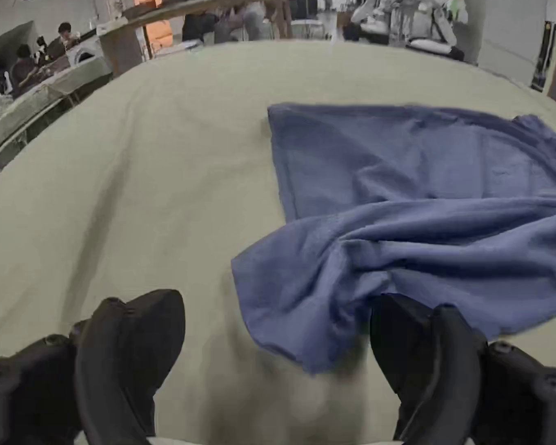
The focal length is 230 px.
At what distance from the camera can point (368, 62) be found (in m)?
0.446

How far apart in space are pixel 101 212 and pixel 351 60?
23.22 inches

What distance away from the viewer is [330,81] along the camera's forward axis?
353 millimetres

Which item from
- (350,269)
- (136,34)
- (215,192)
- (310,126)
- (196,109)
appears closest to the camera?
(350,269)

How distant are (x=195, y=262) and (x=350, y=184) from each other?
0.440ft

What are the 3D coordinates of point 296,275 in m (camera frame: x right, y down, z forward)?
(0.010, 0.028, 0.121)

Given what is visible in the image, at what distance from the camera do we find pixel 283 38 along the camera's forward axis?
1.276 m

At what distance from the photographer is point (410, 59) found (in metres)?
0.509

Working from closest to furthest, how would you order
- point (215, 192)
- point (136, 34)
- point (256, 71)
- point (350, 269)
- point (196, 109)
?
point (350, 269)
point (215, 192)
point (196, 109)
point (256, 71)
point (136, 34)

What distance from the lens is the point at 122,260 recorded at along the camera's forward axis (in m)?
0.153

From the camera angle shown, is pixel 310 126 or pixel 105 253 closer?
pixel 105 253

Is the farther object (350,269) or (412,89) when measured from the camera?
(412,89)

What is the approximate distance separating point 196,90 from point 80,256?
0.352 m

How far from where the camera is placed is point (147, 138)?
266 mm

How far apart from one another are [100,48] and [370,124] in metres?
2.432

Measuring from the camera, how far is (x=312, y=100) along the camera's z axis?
0.979 feet

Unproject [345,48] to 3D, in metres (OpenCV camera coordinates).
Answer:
(0.217, -0.541, 0.569)

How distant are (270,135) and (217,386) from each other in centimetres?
23.1

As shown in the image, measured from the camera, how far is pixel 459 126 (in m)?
0.221

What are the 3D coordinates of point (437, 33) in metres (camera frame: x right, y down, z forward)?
(1.997, -2.222, 1.723)

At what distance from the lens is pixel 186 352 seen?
11.5 cm

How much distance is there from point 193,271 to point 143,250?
0.159 ft
